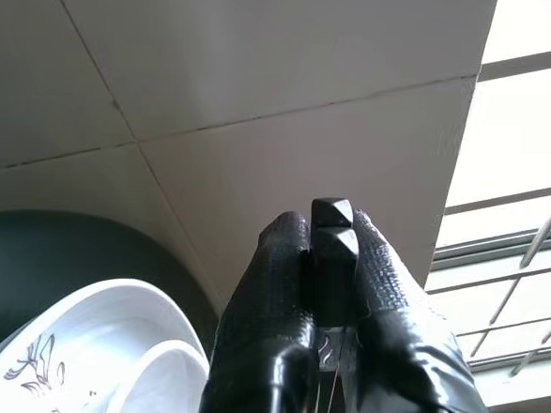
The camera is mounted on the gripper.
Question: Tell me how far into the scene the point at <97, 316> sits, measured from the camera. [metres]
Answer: About 0.194 m

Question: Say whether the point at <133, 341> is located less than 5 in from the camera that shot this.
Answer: No

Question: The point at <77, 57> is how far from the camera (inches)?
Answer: About 8.0 in

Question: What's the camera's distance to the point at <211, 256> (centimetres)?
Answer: About 35.9 cm

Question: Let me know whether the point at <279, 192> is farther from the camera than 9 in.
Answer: Yes

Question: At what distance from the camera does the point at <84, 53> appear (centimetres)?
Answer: About 20.1 cm

